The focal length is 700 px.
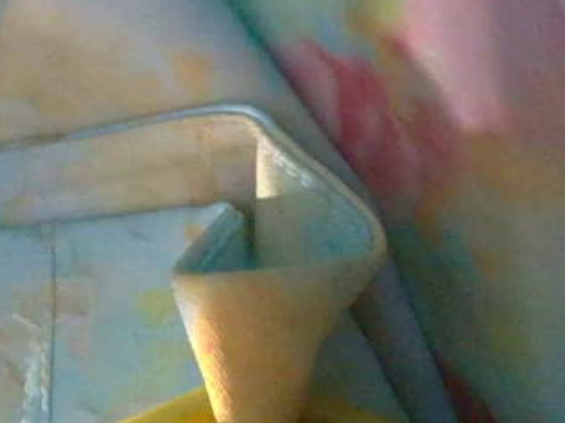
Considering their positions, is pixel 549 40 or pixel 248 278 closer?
pixel 248 278

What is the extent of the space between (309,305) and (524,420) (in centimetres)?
4.5

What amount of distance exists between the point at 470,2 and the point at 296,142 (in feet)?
0.111

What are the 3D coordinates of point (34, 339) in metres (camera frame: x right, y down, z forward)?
(-0.044, 0.023, 0.125)

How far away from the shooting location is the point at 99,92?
125 millimetres

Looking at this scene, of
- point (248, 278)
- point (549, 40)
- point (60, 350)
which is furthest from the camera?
point (60, 350)

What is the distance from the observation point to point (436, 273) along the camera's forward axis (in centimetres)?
10.9

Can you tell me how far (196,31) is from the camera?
118 mm

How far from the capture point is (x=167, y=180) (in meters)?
0.119

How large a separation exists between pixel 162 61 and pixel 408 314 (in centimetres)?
5.8

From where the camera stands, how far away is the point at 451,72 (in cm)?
10.7

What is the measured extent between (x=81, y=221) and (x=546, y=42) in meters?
0.082

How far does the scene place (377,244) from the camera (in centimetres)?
9.4

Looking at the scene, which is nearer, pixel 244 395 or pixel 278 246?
pixel 244 395

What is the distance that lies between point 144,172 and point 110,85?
1.8cm

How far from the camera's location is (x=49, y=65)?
0.428 feet

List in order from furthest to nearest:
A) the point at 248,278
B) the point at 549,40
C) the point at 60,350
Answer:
the point at 60,350, the point at 549,40, the point at 248,278

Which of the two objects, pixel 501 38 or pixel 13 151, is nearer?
pixel 501 38

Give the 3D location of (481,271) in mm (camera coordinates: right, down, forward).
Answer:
(29, 9, 106)

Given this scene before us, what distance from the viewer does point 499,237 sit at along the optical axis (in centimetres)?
10.4

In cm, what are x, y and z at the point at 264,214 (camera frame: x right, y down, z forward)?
(-0.3, 0.0, 11.0)

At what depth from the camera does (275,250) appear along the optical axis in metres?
0.110

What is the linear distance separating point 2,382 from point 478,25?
0.333 feet
